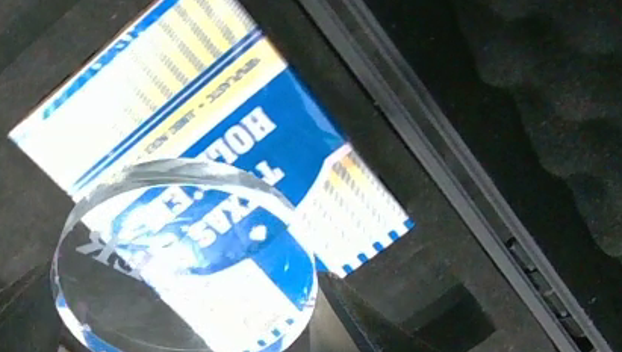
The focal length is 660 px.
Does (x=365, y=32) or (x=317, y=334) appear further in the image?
(x=365, y=32)

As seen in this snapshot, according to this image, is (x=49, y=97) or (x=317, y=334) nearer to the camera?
(x=317, y=334)

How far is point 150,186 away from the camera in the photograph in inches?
4.96

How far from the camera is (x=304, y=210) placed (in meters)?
0.178

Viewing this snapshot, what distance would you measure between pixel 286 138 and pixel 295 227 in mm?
40

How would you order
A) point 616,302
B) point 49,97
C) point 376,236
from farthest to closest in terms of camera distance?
point 616,302
point 376,236
point 49,97

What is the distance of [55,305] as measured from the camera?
5.07 inches

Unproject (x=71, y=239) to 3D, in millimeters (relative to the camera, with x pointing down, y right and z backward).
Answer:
(13, -48, -127)

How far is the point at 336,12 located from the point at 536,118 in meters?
0.062

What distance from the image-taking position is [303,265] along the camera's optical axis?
137mm

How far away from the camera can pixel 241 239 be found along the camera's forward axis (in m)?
0.133

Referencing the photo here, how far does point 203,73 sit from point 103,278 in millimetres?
58

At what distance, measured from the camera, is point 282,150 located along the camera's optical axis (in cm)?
17.1

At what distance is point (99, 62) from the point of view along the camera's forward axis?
6.21 inches

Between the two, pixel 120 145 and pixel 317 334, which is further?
pixel 120 145

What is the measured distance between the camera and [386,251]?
7.98 inches

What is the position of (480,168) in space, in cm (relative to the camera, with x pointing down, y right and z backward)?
(-0.2, 4.4, -18.5)

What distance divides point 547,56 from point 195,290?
0.103m

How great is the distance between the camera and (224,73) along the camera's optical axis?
163 mm

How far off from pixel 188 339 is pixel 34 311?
0.037 metres

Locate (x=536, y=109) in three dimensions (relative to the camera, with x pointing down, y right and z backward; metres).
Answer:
(-0.017, 0.058, -0.186)

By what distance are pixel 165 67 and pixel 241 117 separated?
0.074 ft

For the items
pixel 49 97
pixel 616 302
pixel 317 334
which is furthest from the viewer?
pixel 616 302
